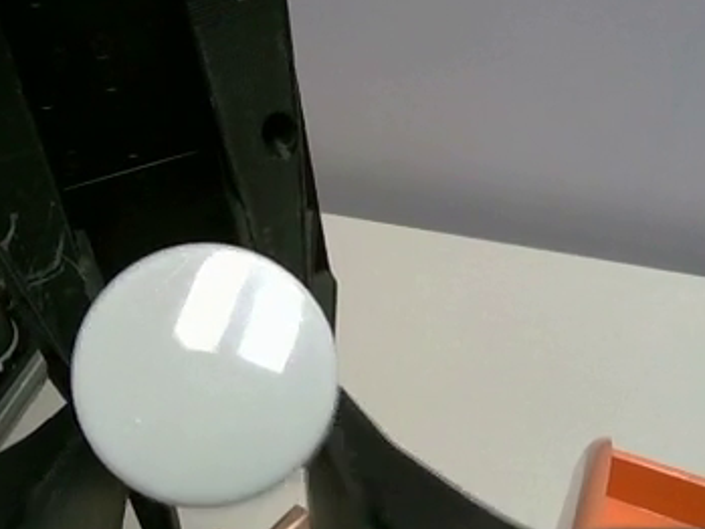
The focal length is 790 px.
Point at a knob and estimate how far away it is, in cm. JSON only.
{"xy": [205, 358], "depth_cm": 8.9}
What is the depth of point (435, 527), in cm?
7.7
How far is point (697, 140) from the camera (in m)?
0.64
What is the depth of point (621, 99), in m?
0.64
